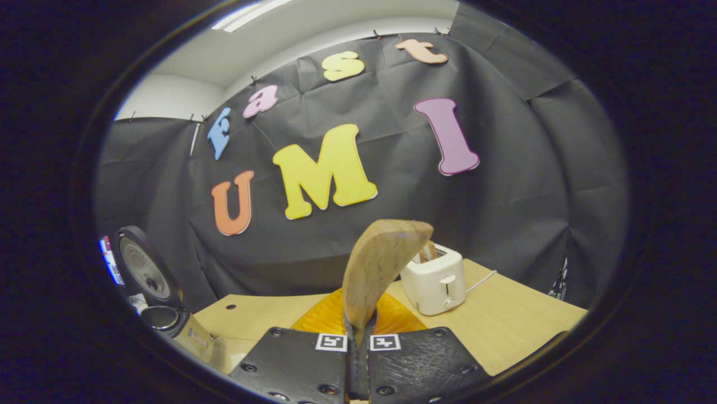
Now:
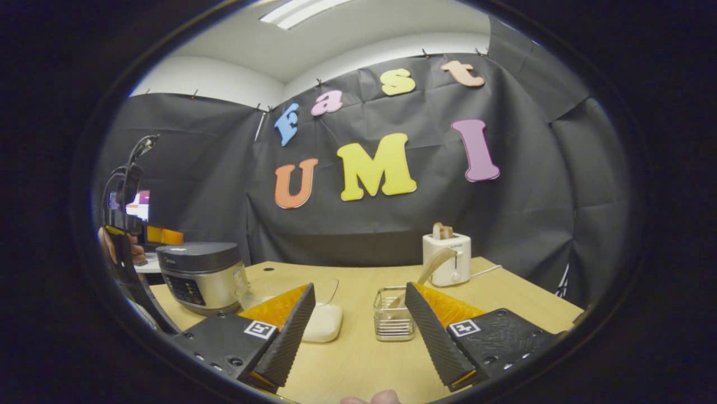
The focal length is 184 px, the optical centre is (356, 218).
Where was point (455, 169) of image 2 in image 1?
[424, 162]
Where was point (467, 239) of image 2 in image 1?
[457, 258]
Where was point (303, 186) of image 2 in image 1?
[242, 206]
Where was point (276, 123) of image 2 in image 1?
[209, 134]
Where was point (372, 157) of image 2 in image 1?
[315, 159]
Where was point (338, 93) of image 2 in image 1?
[273, 88]
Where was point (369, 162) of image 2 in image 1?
[313, 166]
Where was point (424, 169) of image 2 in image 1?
[385, 167]
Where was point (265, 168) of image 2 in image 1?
[202, 189]
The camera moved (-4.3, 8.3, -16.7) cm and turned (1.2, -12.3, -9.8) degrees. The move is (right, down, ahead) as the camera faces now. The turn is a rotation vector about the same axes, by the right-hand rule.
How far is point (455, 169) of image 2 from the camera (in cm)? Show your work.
In image 1: (424, 162)
Lens distortion: too large to triangulate
Estimated depth ≈ 63.3 cm
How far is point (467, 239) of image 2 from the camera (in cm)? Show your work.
In image 1: (457, 258)
Lens distortion: too large to triangulate
Estimated depth ≈ 47.5 cm
